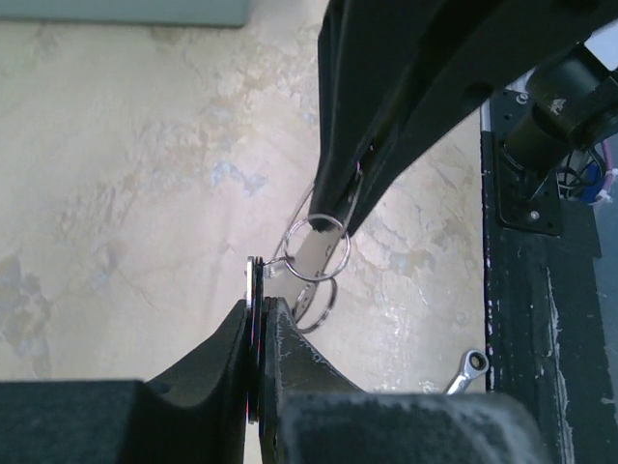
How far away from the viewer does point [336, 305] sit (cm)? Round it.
About 39 centimeters.
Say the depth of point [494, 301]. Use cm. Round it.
It's roughly 41 centimeters from the lens.
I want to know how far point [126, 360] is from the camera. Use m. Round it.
Somewhere near 0.33 meters.
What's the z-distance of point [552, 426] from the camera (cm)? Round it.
It's roughly 36 centimeters from the lens.
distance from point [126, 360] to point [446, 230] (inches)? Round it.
Looks like 13 inches.
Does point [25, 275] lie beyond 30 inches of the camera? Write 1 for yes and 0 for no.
0
